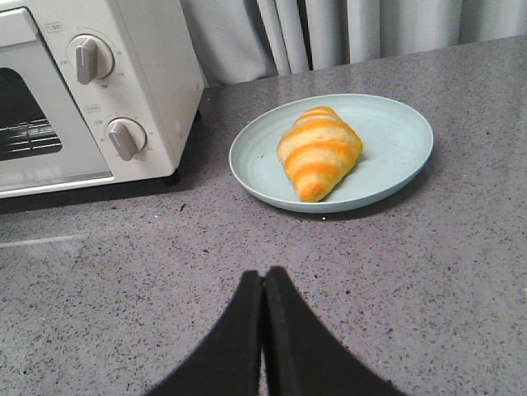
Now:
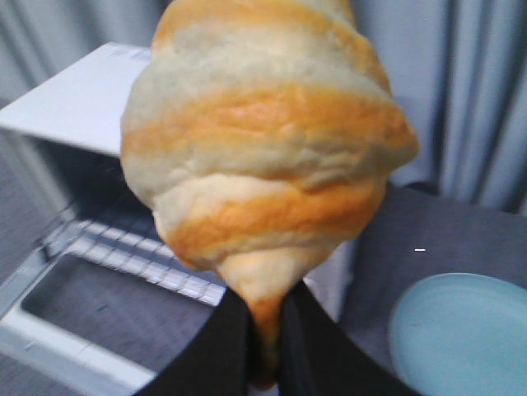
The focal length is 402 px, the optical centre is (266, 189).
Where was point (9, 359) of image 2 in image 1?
out of view
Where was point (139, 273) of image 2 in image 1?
out of view
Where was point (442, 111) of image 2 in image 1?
out of view
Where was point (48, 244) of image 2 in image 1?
out of view
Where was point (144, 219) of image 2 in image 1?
out of view
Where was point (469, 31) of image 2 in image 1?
out of view
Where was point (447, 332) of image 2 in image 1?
hidden
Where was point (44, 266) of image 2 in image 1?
out of view
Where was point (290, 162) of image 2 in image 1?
out of view
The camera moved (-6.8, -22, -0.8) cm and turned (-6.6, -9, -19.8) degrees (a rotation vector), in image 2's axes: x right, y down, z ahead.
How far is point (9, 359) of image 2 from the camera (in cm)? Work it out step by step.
Same point in image 1: out of view, so can't triangulate
Depth ≈ 42.0 cm
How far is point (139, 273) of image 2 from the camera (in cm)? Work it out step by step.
Same point in image 1: out of view, so can't triangulate
Depth ≈ 45.5 cm
